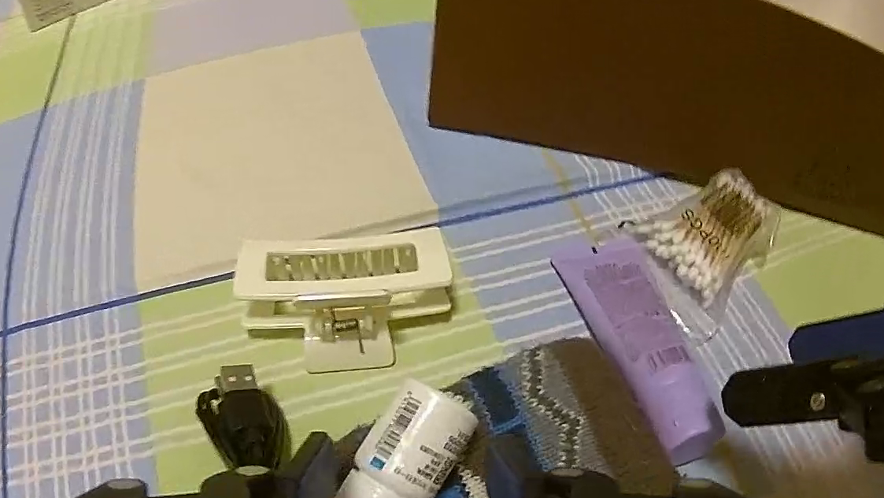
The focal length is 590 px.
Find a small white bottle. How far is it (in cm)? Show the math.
Location: (417, 440)
Edges: (366, 437), (440, 486)
Apparent size = √((440 − 366)² + (486 − 437)²) = 89 px
Real size ≈ 2.6 cm
Depth = focal length × real size ÷ apparent size = 590 × 2.6 ÷ 89 = 17.2 cm
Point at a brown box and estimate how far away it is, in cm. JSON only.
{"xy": [623, 10], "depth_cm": 22.6}
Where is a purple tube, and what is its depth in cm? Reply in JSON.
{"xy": [618, 302], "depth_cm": 23.8}
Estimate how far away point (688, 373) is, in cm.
20.5
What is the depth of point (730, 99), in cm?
25.0
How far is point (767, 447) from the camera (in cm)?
21.6
